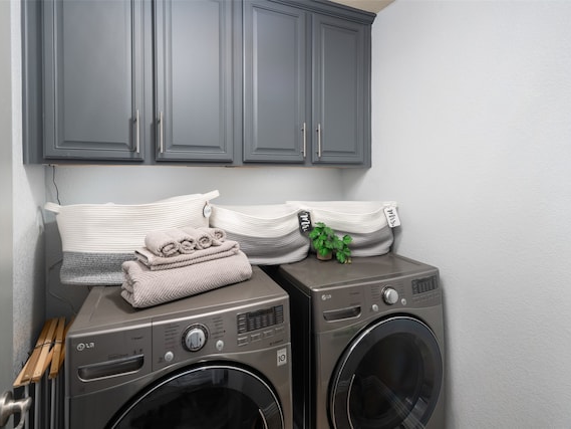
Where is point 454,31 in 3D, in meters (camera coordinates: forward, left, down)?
(1.33, -0.76, -0.82)

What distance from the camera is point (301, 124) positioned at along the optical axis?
1679 mm

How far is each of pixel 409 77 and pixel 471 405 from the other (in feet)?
5.18

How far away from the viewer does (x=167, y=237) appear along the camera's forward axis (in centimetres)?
109

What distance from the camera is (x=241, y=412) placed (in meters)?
0.98

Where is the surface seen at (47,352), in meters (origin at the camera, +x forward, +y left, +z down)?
(1.14, 0.85, 0.49)

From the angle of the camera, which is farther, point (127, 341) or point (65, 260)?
point (65, 260)

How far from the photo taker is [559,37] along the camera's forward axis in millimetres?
973

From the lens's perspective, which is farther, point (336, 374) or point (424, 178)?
point (424, 178)

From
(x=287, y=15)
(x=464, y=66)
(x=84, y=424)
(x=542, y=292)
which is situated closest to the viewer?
(x=84, y=424)

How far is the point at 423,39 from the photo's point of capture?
149cm

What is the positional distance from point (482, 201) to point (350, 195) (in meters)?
0.93

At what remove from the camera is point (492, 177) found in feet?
3.91

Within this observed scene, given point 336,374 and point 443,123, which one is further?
point 443,123

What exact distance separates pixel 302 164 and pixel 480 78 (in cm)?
90

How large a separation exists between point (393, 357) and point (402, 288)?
288 mm

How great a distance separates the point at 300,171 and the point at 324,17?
89cm

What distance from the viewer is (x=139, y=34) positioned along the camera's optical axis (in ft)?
4.47

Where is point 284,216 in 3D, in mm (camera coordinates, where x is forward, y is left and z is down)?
(1467, 2, 10)

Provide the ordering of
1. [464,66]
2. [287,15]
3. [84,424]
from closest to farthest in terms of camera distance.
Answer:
[84,424] → [464,66] → [287,15]

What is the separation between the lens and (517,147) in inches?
43.3

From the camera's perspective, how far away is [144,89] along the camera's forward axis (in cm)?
138

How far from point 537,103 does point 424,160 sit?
1.70 feet
